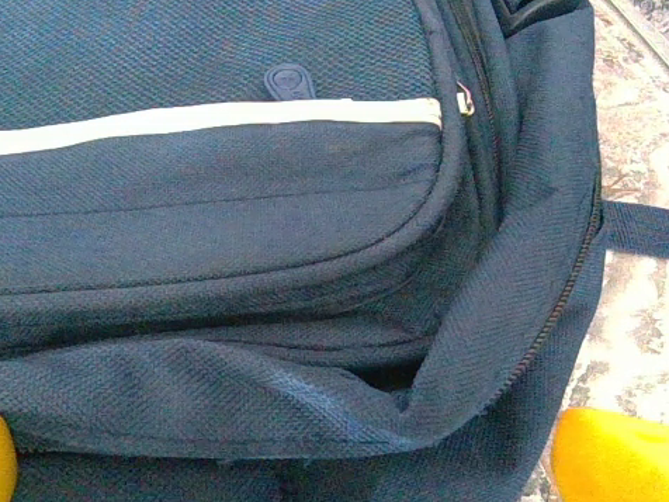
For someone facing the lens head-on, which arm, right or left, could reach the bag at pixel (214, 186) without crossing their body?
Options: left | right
right

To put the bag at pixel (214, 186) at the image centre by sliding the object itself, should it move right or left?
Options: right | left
right

